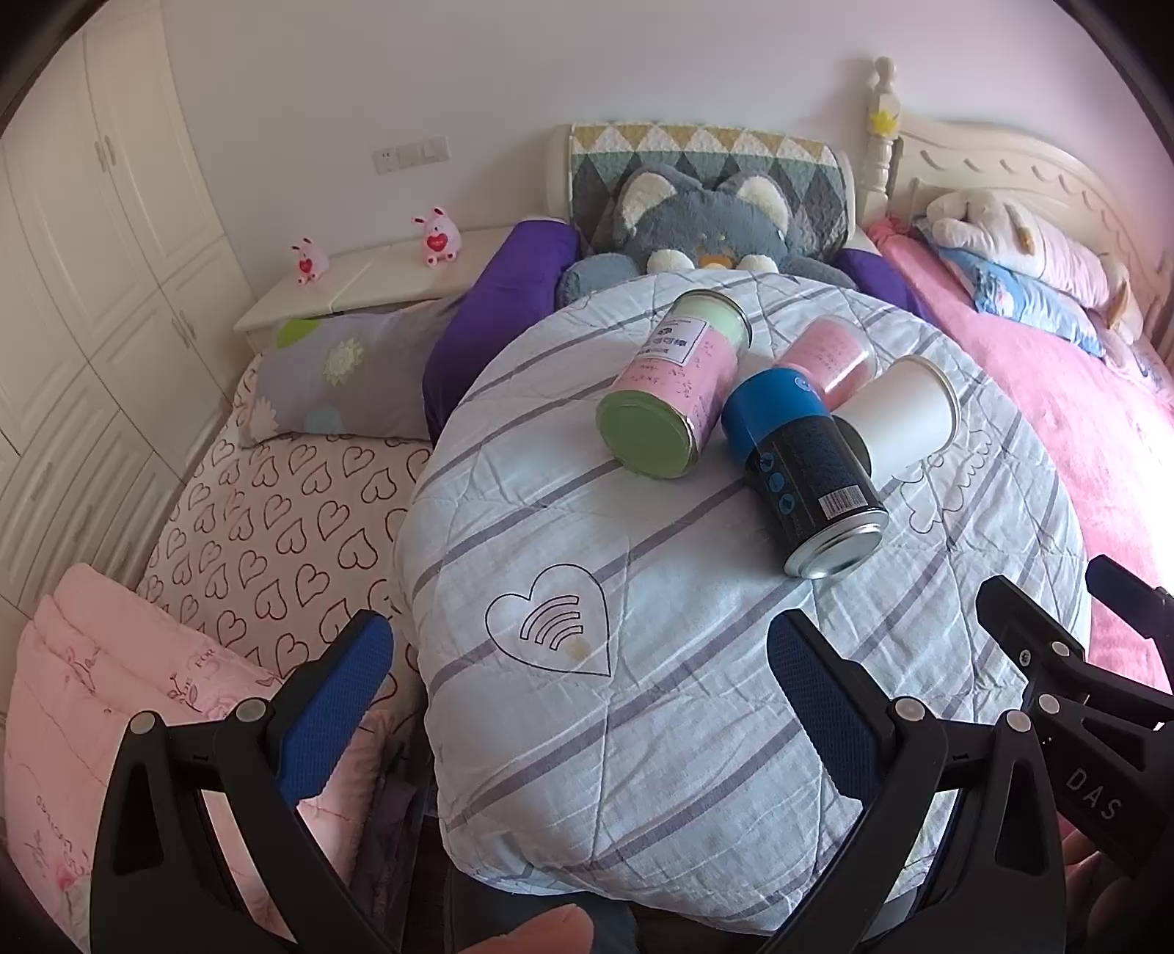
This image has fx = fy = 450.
If a horizontal line swept up the image from its bottom edge, which would it touch first, the grey plush cat or the pink-and-green canister at 676,390? Format: JSON
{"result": "the pink-and-green canister"}
If you ran a tape measure from the lens to each object, which of the grey plush cat or the pink-and-green canister at 676,390 would give the smaller reading? Format: JSON
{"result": "the pink-and-green canister"}
